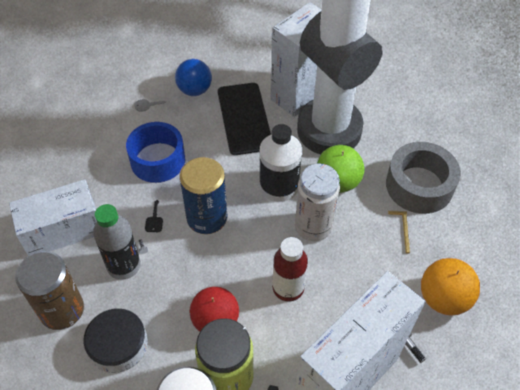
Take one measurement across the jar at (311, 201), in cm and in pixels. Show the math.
True size ≈ 5.7 cm
Endpoints: (297, 200), (335, 205)
Apparent size = sqrt((335 - 297)^2 + (205 - 200)^2) = 38 px
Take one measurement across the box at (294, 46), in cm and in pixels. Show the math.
True size ≈ 18.3 cm
Endpoints: (289, 112), (297, 10)
Apparent size = sqrt((297 - 289)^2 + (112 - 10)^2) = 102 px
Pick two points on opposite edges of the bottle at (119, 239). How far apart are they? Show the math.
True size ≈ 5.0 cm
Endpoints: (99, 248), (133, 234)
Apparent size = sqrt((133 - 99)^2 + (248 - 234)^2) = 37 px
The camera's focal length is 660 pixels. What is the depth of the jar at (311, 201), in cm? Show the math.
Depth = focal length * true size / apparent size = 660 * 5.7 / 38 = 99.0 cm
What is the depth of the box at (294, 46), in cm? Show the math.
Depth = focal length * true size / apparent size = 660 * 18.3 / 102 = 118.4 cm
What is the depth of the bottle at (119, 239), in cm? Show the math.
Depth = focal length * true size / apparent size = 660 * 5.0 / 37 = 89.2 cm
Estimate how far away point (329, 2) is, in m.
0.904
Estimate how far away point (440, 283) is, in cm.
91.9
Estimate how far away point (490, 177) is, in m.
1.111
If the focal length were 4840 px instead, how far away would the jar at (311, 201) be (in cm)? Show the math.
Depth = focal length * true size / apparent size = 4840 * 5.7 / 38 = 726.0 cm
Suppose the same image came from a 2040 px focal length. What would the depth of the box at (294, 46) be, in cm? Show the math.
Depth = focal length * true size / apparent size = 2040 * 18.3 / 102 = 366.0 cm
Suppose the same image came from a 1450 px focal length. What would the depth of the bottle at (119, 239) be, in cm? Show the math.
Depth = focal length * true size / apparent size = 1450 * 5.0 / 37 = 195.9 cm
